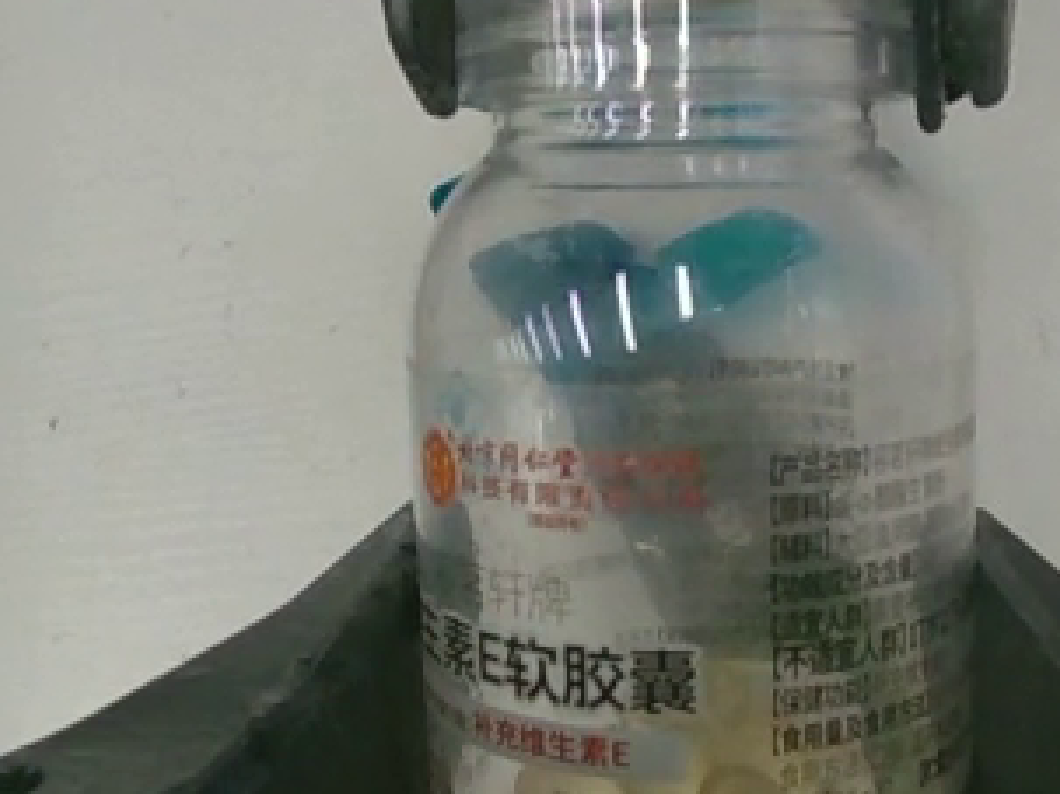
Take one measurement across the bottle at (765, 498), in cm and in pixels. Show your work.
Physical size: about 4.7 cm
Opposite edges: (418, 498), (970, 498)
Size in pixels = 970 - 418 = 552 px
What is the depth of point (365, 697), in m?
0.10
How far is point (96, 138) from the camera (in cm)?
33.2
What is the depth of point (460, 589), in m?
0.11
